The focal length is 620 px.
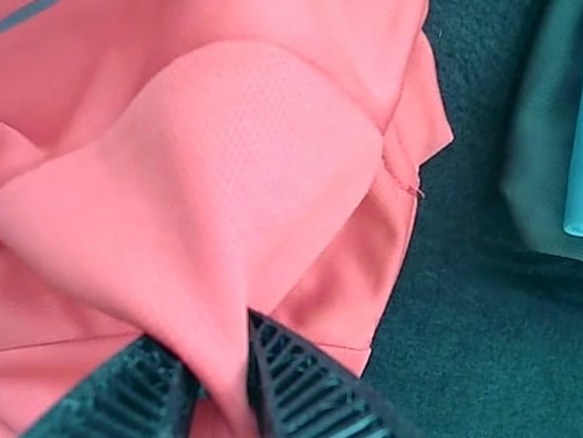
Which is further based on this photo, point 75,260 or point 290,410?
point 75,260

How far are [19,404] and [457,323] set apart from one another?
0.147m

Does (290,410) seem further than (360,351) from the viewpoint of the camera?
No

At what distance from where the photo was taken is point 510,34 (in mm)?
215

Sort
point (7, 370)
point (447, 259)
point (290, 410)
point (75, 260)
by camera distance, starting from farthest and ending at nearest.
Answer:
point (447, 259)
point (7, 370)
point (75, 260)
point (290, 410)

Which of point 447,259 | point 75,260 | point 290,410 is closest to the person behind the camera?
point 290,410

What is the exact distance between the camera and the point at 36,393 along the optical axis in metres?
0.181

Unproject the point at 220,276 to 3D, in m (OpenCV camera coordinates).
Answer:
(-0.014, 0.012, 0.122)

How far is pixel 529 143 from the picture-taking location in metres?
0.203

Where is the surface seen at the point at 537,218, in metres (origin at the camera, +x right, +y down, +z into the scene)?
(0.076, 0.000, 0.197)

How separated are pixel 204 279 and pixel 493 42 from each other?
14.6 centimetres

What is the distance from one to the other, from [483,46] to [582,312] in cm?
10.0

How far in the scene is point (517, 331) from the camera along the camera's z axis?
225 mm

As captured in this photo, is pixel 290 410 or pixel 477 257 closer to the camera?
pixel 290 410

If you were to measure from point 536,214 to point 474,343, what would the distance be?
54 mm

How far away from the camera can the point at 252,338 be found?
12.0 centimetres

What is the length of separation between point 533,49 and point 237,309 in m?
0.147

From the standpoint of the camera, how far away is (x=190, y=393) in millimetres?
113

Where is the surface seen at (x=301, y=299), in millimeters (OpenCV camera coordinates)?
(3, 24, 184)

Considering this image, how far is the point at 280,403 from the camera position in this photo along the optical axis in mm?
101

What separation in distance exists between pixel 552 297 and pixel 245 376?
0.147 metres

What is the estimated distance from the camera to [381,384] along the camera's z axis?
0.222m

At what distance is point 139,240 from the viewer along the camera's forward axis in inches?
4.86
